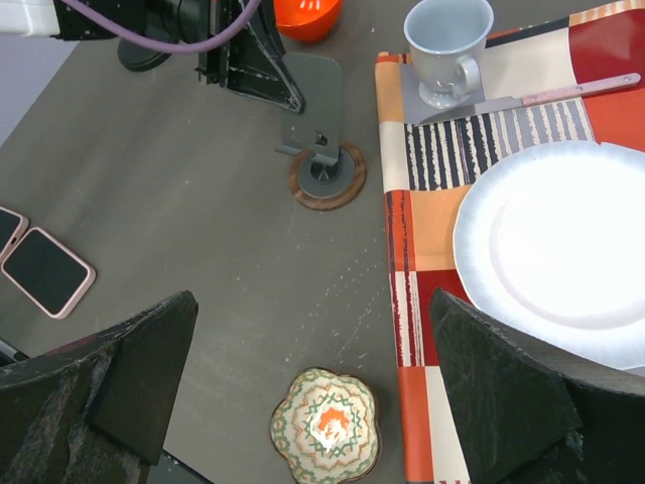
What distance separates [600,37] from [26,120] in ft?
2.837

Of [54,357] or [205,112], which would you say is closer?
[54,357]

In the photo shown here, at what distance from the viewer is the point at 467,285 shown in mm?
347

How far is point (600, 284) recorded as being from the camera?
33.8 centimetres

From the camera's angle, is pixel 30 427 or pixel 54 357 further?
pixel 54 357

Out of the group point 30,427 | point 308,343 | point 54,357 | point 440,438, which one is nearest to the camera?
point 30,427

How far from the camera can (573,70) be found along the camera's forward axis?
438 mm

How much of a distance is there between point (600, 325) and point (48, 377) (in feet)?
1.230

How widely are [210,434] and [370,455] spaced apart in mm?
170

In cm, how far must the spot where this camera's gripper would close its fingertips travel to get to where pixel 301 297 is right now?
28.1

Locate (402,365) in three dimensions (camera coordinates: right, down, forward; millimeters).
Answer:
(73, 110, 361)

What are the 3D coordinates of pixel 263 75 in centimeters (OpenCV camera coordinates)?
(-5.6, -16.3, 37.6)

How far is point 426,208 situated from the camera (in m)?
0.421

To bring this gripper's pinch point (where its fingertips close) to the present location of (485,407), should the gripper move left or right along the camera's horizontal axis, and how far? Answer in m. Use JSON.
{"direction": "right", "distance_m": 0.046}

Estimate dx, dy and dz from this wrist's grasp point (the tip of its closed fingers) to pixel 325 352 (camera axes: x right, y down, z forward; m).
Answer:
(0.006, 0.088, 0.250)

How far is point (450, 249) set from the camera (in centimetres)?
39.8

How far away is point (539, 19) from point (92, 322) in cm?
67.2

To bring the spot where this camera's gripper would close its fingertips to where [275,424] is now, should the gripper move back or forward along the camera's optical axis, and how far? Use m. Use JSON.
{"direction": "forward", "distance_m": 0.198}

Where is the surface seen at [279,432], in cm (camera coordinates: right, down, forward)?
(-3.8, 16.5, 34.8)

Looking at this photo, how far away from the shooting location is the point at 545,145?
1.232ft

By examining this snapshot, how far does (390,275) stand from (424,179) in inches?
4.64

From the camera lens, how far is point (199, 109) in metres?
0.580

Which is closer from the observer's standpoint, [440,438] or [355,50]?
[440,438]

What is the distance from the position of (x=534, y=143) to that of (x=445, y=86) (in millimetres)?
114

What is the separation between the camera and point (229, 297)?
44.9cm

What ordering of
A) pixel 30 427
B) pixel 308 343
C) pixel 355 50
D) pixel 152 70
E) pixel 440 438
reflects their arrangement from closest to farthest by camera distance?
pixel 30 427
pixel 440 438
pixel 308 343
pixel 355 50
pixel 152 70

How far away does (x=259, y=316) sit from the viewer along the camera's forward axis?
432 millimetres
